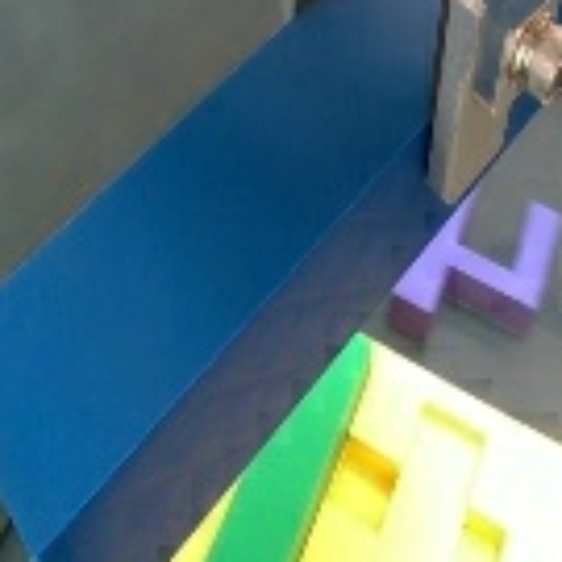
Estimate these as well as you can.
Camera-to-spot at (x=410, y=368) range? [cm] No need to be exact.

39 cm.

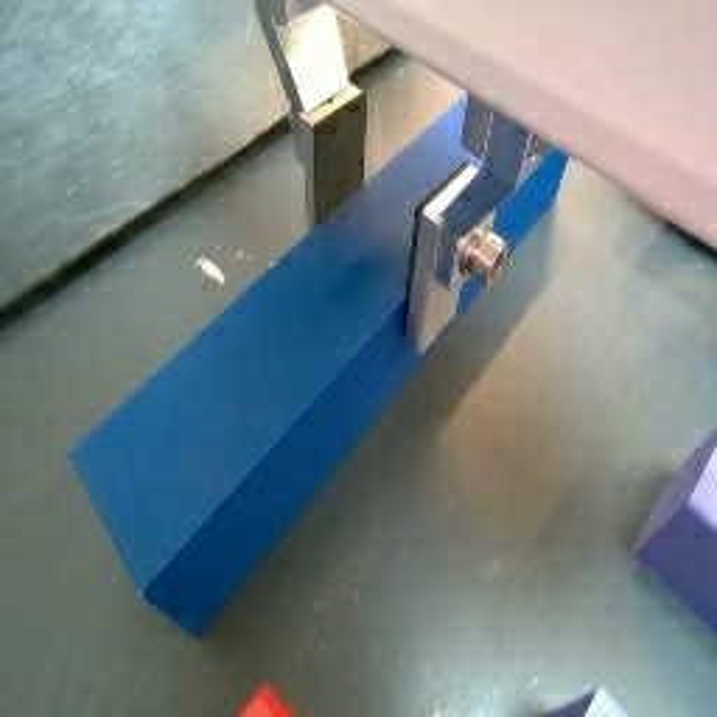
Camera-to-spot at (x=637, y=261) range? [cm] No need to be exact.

18 cm.

